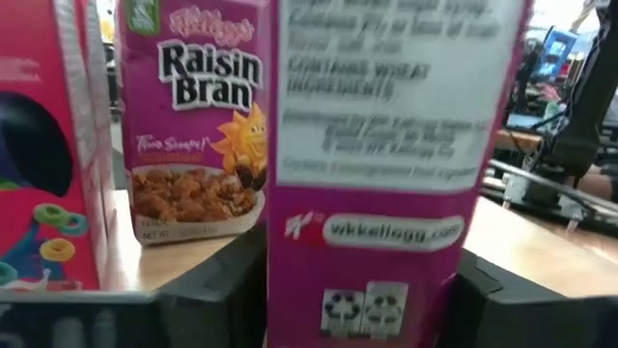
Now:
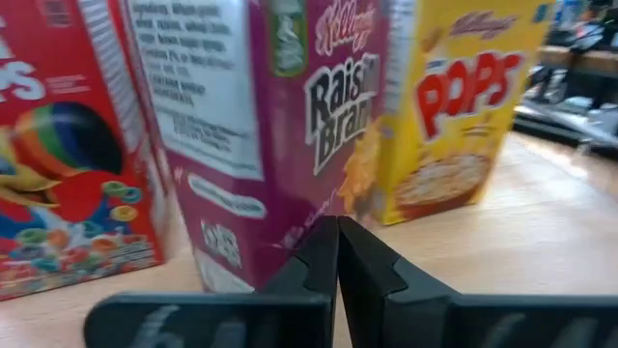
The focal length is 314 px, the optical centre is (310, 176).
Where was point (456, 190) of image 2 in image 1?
hidden
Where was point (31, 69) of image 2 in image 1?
out of view
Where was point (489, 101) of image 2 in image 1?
hidden
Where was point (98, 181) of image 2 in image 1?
[28, 203]
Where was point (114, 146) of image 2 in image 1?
[62, 157]
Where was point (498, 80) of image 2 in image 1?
hidden
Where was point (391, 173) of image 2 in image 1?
hidden
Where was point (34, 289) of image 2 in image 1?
out of view
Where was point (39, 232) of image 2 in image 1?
out of view
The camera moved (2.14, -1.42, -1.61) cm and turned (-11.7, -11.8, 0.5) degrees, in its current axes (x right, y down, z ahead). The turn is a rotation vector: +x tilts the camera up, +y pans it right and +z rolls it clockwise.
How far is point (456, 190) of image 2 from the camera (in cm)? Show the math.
In image 1: hidden, so can't triangulate
Estimated depth ≈ 17.9 cm
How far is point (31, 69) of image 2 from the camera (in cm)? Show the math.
In image 1: out of view, so can't triangulate
Estimated depth ≈ 10.1 cm
